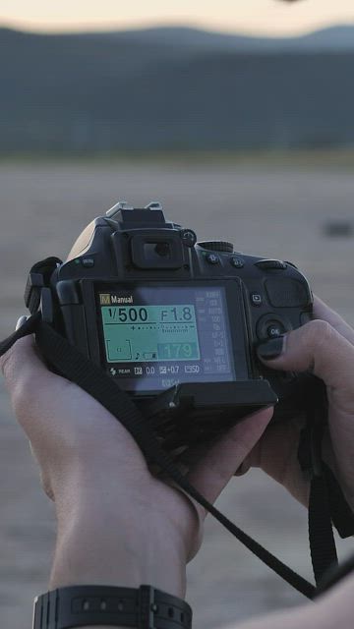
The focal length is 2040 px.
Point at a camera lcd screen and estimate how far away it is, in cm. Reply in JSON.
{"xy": [166, 336], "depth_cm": 90.0}
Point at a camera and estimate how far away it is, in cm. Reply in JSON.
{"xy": [178, 321], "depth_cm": 90.4}
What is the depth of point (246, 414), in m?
0.874
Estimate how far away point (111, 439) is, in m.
0.818
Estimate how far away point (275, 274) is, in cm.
96.2
